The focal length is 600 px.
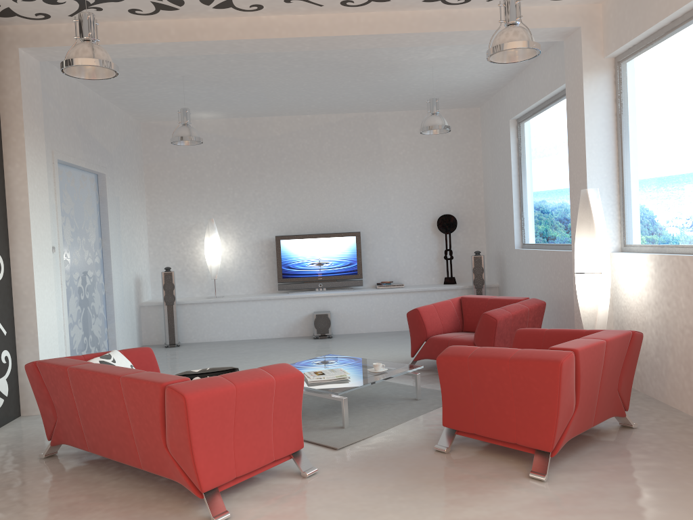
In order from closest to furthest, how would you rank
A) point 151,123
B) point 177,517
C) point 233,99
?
point 177,517 < point 233,99 < point 151,123

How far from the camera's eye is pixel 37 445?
4564 millimetres

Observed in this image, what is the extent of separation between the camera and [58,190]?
6428 millimetres

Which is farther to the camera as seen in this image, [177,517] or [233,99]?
[233,99]

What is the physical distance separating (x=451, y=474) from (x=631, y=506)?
99 centimetres

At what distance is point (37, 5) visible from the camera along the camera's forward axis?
4.95 m

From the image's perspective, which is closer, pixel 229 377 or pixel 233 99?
pixel 229 377

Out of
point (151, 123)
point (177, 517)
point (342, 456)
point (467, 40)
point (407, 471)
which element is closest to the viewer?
point (177, 517)

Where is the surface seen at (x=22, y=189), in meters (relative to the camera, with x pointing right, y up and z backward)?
(-2.91, 0.63, -5.39)

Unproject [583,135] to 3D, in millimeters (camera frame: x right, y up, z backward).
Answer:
(2215, 1169, -5619)

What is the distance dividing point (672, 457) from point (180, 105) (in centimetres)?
745

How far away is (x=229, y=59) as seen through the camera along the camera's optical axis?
6647mm

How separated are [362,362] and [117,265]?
14.0ft

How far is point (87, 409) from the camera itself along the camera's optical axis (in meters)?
3.73

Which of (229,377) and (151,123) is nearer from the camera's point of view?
(229,377)

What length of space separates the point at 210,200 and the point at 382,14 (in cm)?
509

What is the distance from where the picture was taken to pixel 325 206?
9783 millimetres

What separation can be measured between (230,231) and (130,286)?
1836mm

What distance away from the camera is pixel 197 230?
972 cm

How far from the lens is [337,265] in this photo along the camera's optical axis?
9.58m

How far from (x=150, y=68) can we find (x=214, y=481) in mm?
5142

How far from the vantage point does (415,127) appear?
32.2 ft

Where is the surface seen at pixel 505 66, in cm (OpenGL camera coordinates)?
(197, 241, -745)
